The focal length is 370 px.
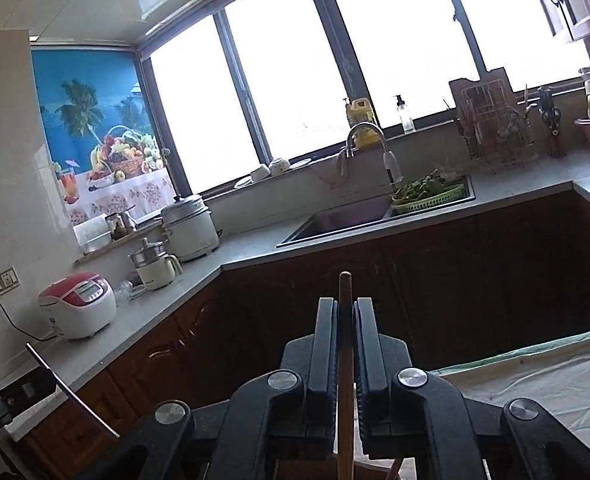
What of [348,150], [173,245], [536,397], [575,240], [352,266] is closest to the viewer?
[536,397]

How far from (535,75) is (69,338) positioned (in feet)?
7.823

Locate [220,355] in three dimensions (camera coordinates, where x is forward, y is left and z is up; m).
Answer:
(1.458, 0.320, -0.481)

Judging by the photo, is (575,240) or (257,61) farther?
(257,61)

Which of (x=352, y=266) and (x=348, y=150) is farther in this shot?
(x=348, y=150)

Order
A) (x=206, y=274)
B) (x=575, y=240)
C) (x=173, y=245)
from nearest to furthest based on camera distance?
1. (x=575, y=240)
2. (x=206, y=274)
3. (x=173, y=245)

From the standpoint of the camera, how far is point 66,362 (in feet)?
3.323

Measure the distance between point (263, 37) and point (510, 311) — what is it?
1.919m

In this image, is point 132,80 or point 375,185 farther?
point 132,80

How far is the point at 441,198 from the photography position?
123.0 cm

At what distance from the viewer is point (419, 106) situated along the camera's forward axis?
1.687 m

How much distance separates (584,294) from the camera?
98.7 cm

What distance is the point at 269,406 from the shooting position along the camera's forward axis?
0.241ft

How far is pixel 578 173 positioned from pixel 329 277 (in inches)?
38.85

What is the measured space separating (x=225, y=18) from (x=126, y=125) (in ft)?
3.004

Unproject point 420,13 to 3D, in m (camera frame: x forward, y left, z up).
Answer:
(1.525, -0.614, 1.155)

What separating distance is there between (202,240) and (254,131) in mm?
731

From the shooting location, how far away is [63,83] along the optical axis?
64.40 inches

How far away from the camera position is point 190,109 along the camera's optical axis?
2.253 metres

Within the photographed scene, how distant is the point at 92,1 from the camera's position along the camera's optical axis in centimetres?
138.7

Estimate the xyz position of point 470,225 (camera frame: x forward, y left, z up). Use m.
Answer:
(1.104, -0.576, 0.042)

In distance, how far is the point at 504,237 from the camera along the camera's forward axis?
1.069 m

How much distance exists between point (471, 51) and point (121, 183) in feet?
6.768
